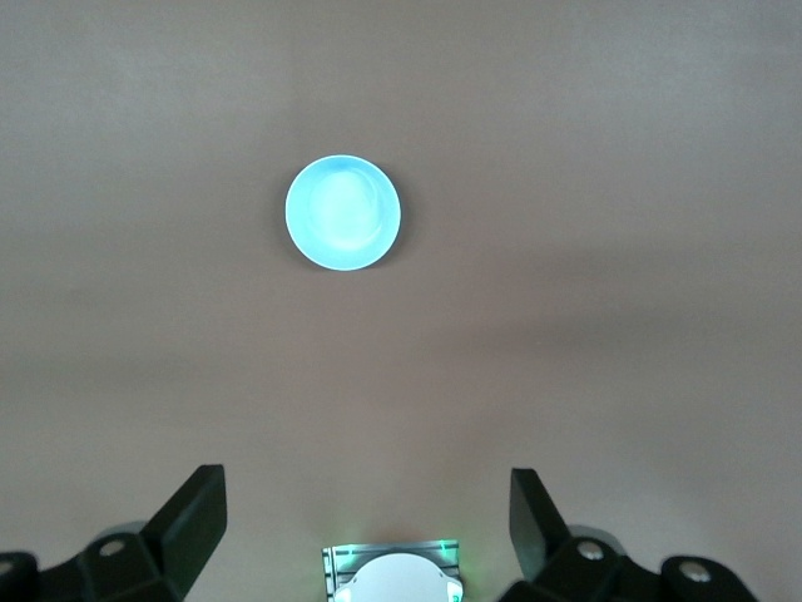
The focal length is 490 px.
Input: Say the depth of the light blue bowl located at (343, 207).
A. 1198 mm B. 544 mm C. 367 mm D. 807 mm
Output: B. 544 mm
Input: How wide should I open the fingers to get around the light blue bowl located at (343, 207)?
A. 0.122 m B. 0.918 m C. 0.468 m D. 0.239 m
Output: A. 0.122 m
